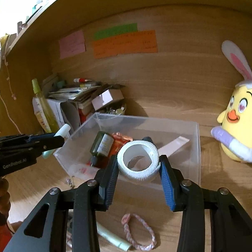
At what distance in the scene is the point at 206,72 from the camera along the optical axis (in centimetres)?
26.0

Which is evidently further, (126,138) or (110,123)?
(110,123)

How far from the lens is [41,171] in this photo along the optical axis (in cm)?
28.9

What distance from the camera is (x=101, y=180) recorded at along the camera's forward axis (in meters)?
0.08

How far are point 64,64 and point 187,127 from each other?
0.50 metres

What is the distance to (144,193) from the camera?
0.21m

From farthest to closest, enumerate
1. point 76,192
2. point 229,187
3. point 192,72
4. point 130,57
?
point 130,57 > point 192,72 > point 229,187 > point 76,192

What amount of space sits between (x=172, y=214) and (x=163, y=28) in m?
0.41

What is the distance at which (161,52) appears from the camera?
0.945 feet

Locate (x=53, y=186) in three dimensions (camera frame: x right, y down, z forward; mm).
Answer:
(-176, 142, 247)

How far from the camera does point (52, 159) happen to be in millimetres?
323

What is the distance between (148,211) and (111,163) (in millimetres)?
147

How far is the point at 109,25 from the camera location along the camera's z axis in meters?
0.29

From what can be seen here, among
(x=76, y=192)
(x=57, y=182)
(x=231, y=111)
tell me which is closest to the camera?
(x=76, y=192)

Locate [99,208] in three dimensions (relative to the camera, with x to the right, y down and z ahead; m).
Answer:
(-0.017, 0.049, 0.064)

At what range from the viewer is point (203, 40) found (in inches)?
8.56

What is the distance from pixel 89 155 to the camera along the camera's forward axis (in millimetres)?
317

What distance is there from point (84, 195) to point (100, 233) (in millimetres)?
152

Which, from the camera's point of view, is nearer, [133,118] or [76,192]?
[76,192]

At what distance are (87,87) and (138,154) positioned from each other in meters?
0.30

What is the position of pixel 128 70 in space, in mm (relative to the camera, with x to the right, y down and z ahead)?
(6, -164, 356)

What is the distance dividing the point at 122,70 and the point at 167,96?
0.15m

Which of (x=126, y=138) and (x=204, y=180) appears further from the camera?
(x=126, y=138)
